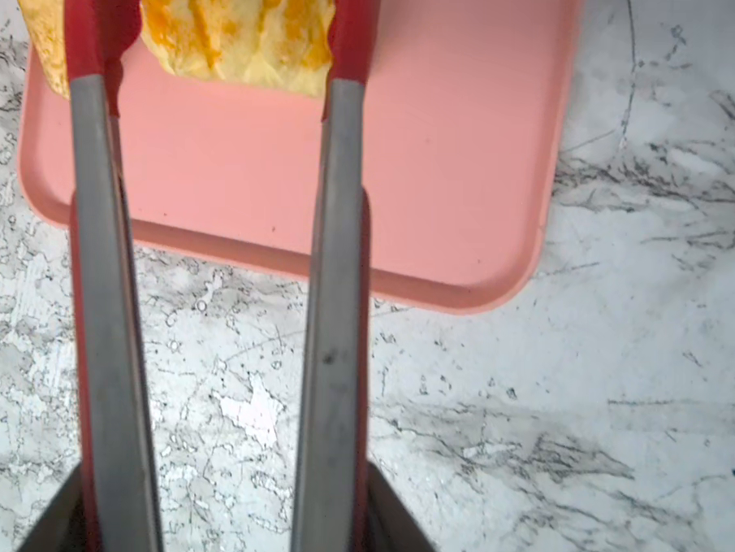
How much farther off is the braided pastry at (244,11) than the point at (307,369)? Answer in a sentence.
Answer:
Along the optical axis, the braided pastry at (244,11) is offset behind the point at (307,369) by 11.7 centimetres.
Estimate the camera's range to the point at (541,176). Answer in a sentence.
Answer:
The point at (541,176) is at a depth of 26.1 centimetres.
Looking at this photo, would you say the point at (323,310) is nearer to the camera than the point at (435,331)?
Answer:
Yes
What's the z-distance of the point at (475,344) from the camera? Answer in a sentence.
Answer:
From where the picture was taken, the point at (475,344) is about 28.4 centimetres away.
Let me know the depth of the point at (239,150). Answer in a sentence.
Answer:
The estimated depth of the point at (239,150) from the camera is 26.9 centimetres.
